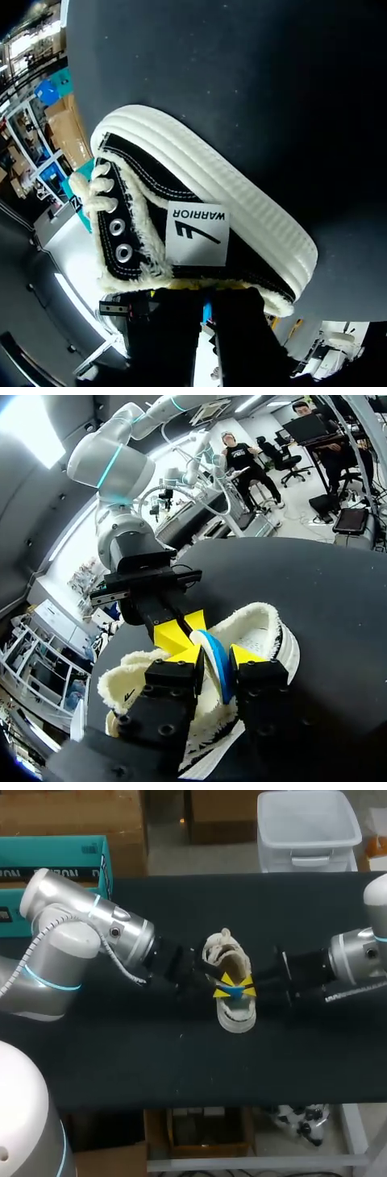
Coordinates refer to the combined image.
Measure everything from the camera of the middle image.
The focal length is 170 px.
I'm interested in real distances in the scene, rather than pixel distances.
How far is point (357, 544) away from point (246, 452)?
1.858 meters

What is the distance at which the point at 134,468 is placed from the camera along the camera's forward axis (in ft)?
0.739

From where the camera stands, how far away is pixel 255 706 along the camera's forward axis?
0.182 ft

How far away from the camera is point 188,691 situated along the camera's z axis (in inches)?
2.70

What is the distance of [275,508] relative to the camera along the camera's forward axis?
208.8cm

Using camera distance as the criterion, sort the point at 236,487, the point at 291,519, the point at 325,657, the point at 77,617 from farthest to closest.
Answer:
1. the point at 77,617
2. the point at 236,487
3. the point at 291,519
4. the point at 325,657

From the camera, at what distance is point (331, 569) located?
0.147 meters

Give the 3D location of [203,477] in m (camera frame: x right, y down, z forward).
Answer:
(0.072, -1.236, 1.615)

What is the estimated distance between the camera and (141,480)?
0.243 metres

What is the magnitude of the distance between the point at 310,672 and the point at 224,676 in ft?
0.270

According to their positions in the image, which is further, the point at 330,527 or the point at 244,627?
the point at 330,527

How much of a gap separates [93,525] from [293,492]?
4.444 m

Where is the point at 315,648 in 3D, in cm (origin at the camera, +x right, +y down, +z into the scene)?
(10.4, 5.4, 11.4)

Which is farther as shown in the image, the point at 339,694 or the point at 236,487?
the point at 236,487

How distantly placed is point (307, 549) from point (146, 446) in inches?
200.59

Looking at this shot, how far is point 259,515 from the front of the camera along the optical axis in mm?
1575

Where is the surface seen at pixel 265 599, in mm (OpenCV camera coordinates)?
(89, 14, 200)

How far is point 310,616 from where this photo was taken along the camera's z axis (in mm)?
137

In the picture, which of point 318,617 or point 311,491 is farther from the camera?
point 311,491

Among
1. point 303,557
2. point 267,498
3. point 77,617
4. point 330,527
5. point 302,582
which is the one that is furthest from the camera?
point 77,617

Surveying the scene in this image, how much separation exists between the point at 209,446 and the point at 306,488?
73.36 inches

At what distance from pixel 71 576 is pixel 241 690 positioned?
4.963m

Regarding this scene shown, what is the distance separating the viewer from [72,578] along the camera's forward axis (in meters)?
3.747
